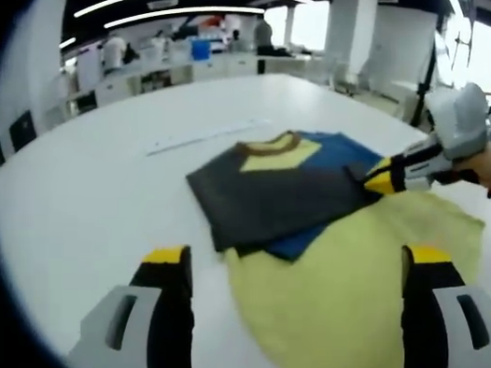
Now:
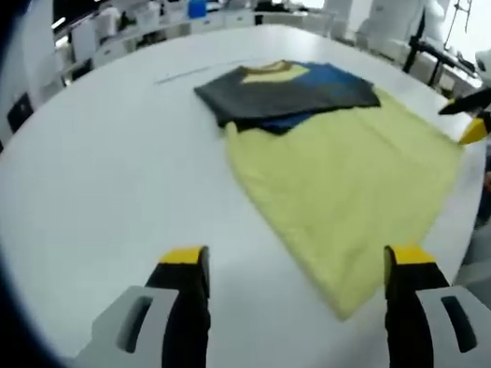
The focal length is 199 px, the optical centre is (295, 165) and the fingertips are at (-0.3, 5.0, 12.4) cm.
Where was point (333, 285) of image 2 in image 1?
out of view
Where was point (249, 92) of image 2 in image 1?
[251, 190]
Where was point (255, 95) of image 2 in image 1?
[258, 197]
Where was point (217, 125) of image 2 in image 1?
[214, 244]
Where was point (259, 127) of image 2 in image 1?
[265, 250]
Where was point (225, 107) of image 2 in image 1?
[222, 218]
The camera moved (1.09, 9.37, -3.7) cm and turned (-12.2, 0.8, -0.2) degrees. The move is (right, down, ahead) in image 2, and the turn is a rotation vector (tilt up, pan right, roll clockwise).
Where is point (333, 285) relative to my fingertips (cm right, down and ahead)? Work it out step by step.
Match in image 1: out of view, so can't triangulate
Estimated depth ~ 12.7 cm
Right of the camera ~ 2.9 cm
Down from the camera ~ 9.0 cm
Offset = (right, down, depth) - fingertips = (2.9, 9.0, 12.7) - (-0.3, 5.0, 12.4) = (3.2, 4.0, 0.3) cm
Between the fingers? no
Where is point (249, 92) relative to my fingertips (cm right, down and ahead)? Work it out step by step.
Match in image 1: (251, 190)
Lens distortion: too large to triangulate
Estimated depth ~ 30.1 cm
Right of the camera ~ -7.4 cm
Down from the camera ~ -11.8 cm
Offset = (right, down, depth) - fingertips = (-7.4, -11.8, 30.1) - (-0.3, 5.0, 12.4) = (-7.1, -16.8, 17.7) cm
Between the fingers? no
